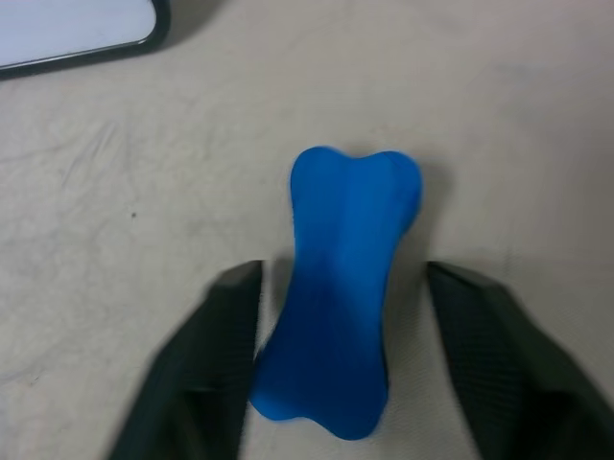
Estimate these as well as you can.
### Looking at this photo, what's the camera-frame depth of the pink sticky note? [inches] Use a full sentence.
I don't see the pink sticky note anywhere in the frame.

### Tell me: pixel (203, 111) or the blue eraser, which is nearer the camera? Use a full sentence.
Between pixel (203, 111) and the blue eraser, the one more in the foreground is the blue eraser.

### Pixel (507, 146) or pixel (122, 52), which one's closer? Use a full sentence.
Of pixel (122, 52) and pixel (507, 146), the one in front from the camera's view is pixel (507, 146).

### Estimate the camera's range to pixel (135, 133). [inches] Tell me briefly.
The depth of pixel (135, 133) is 5.1 inches.

